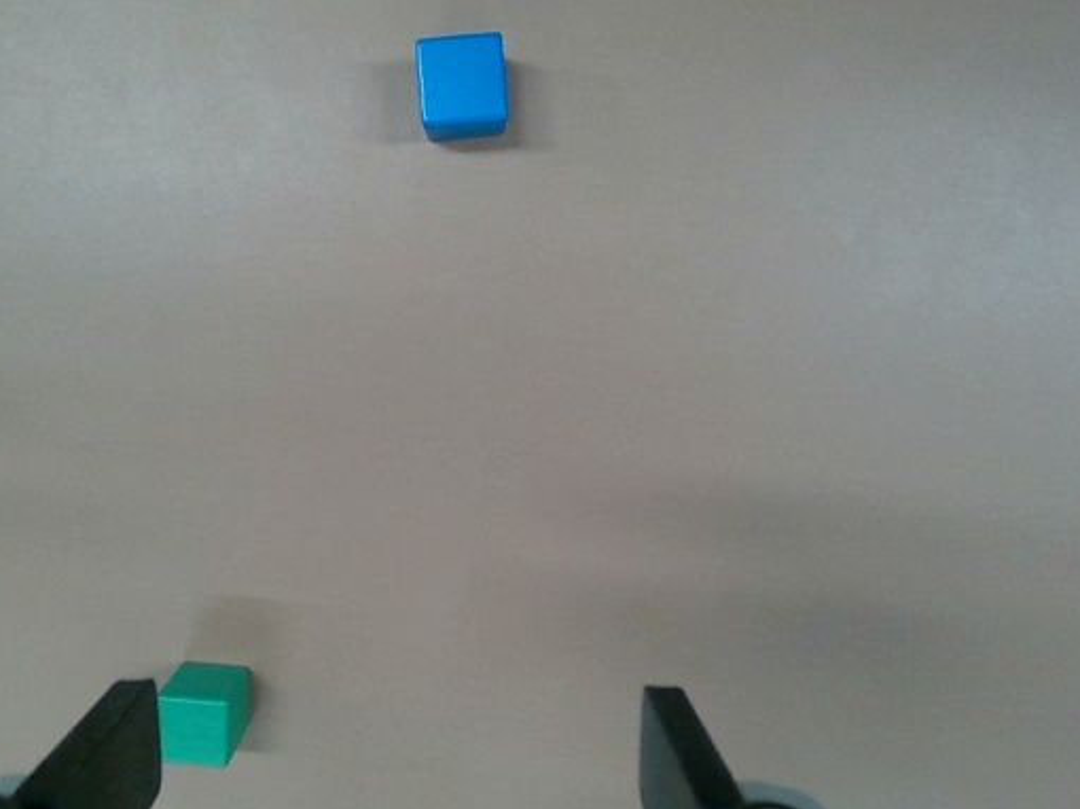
Query: the bright blue cube seen at <464, 87> how wide
(Unit: centimetres)
Result: 4.9
Query: Estimate depth: the bright blue cube seen at <464, 87>. (Unit: centimetres)
Result: 47.3
